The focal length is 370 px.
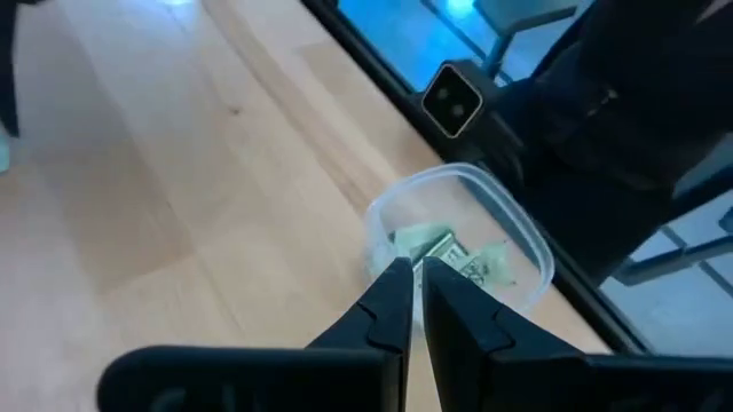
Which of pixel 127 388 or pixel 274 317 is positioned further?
pixel 274 317

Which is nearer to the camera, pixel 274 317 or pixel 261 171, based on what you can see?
pixel 274 317

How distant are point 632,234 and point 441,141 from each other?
1.891 ft

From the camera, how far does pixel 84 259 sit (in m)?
0.177

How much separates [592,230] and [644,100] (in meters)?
0.225

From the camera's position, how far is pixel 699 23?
0.508 meters

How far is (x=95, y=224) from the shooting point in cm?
18.7

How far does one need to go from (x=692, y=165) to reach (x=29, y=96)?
860 millimetres

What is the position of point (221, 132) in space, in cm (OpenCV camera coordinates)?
(-9.8, -5.1, 24.3)

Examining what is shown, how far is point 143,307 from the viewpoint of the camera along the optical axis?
0.174 metres

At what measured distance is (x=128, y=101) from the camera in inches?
9.24

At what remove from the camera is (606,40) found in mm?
597

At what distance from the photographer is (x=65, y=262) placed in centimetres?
17.4

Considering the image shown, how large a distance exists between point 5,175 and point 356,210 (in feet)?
0.614

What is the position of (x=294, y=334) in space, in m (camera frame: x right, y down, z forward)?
(-0.038, 0.063, 0.187)

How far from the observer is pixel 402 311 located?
0.231ft

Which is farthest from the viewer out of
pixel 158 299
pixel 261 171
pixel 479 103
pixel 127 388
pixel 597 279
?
pixel 597 279

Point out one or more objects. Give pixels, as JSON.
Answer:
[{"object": "clear dish", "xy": [459, 234]}]
